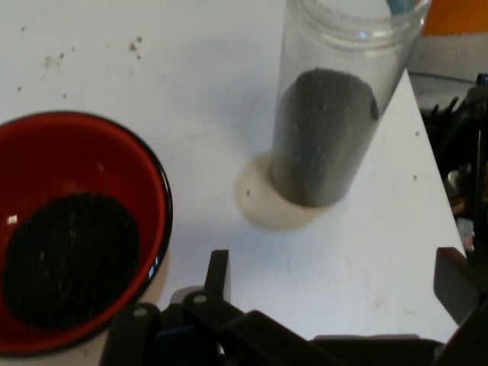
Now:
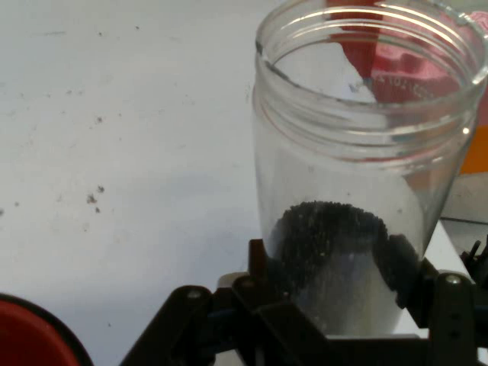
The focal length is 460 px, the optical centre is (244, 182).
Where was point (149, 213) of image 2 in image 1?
[181, 63]
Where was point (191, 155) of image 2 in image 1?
[213, 13]
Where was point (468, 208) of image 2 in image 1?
[459, 69]
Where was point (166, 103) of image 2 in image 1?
out of view
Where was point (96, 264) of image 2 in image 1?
[144, 101]
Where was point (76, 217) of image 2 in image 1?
[123, 63]
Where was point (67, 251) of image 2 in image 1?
[120, 89]
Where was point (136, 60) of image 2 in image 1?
out of view
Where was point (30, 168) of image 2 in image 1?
[78, 17]
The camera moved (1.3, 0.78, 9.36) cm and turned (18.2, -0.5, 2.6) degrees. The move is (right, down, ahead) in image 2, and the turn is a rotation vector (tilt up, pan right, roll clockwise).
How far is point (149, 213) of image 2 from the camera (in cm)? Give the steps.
Match in image 1: (181, 63)
Lens distortion: small
With the camera's turn undone = (181, 63) rotated by (-18.2, 0.5, -2.6) degrees = (185, 214)
Parallax in x = 185 − 149 = 36 px
Pixels from centre = 185 − 244 = -59 px
Depth = (focal length × move right − pixels from centre × move ahead) ÷ parallax = (460 × 1.3 − (-59) × 9.36) ÷ 36 = (598 − (-552.24)) ÷ 36 = 1150.24 ÷ 36 = 32.0 cm
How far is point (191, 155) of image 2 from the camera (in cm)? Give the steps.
Match in image 1: (213, 13)
Lens distortion: small
With the camera's turn undone = (213, 13) rotated by (-18.2, 0.5, -2.6) degrees = (215, 168)
Parallax in x = 215 − 191 = 24 px
Pixels from centre = 215 − 244 = -29 px
Depth = (focal length × move right − pixels from centre × move ahead) ÷ parallax = (460 × 1.3 − (-29) × 9.36) ÷ 24 = (598 − (-271.44)) ÷ 24 = 869.44 ÷ 24 = 36.2 cm
